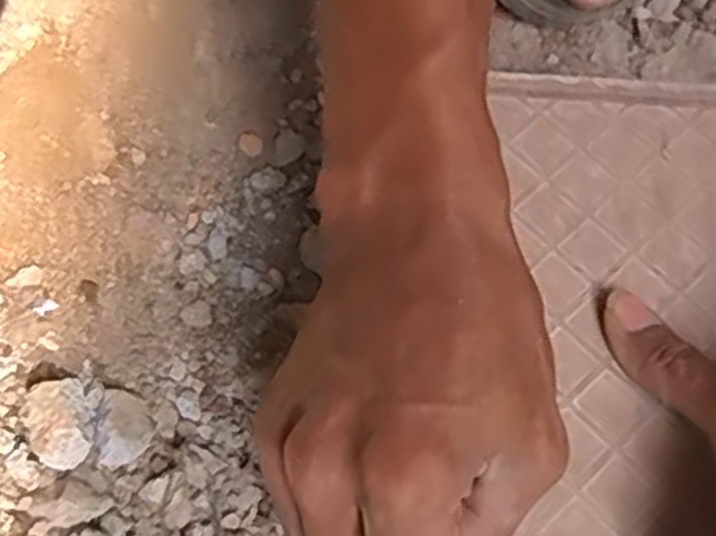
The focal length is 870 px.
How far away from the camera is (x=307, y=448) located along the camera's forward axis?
22.3 centimetres

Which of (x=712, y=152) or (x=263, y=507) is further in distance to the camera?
(x=712, y=152)

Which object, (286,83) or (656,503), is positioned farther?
(286,83)

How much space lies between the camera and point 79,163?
345mm

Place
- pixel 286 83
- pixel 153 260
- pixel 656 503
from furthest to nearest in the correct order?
pixel 286 83 → pixel 153 260 → pixel 656 503

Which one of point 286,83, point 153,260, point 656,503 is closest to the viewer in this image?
point 656,503

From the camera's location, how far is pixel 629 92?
0.381 metres

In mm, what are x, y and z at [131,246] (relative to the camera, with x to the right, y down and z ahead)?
(-94, -9, 350)

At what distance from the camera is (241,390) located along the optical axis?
338 mm

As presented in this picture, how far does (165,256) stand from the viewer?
35.5 cm

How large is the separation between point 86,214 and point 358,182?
0.142 metres

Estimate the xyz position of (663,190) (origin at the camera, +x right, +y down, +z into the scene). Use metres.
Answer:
(0.117, -0.030, 0.362)

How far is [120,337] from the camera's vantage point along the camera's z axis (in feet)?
1.108

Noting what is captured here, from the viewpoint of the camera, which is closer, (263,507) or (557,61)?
(263,507)

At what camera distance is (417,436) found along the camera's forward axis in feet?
0.702

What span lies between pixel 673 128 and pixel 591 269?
0.077m

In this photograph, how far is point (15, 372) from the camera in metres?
0.322

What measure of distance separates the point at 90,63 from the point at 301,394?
8.16 inches

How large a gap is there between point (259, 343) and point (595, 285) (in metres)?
0.129

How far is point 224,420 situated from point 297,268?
7.2cm

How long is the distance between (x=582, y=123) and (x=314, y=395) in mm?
194

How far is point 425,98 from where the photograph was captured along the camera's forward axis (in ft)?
0.816

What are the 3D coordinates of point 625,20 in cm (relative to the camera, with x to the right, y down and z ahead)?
(12.6, -11.9, 44.5)
